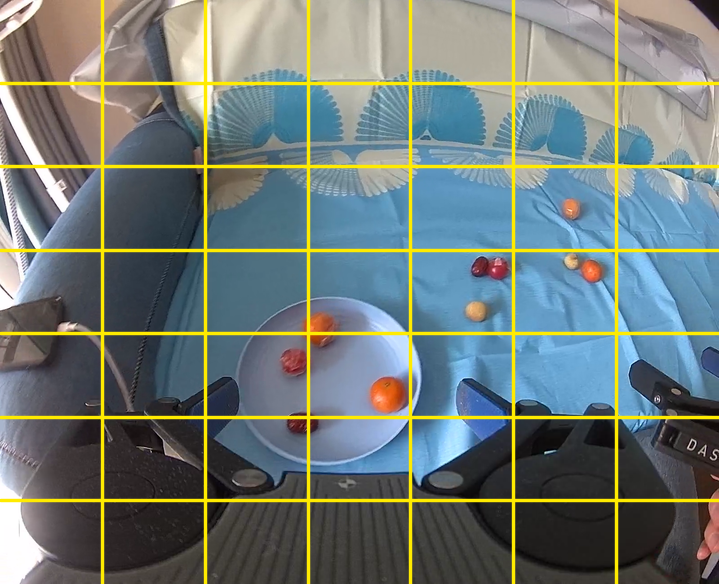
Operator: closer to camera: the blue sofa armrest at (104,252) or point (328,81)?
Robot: blue sofa armrest at (104,252)
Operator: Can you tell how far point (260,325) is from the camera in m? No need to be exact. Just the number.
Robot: 0.39
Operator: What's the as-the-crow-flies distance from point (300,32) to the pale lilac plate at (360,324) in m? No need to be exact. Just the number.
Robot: 0.53
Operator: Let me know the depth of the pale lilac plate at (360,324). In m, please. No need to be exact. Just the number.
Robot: 0.41
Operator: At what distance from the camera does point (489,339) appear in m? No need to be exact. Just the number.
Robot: 0.39
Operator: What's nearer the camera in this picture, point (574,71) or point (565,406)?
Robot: point (565,406)
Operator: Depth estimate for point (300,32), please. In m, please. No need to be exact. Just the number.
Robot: 0.46
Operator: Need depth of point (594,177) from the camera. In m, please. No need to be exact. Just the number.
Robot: 0.60
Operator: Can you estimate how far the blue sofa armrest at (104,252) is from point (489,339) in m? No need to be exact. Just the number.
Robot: 0.49
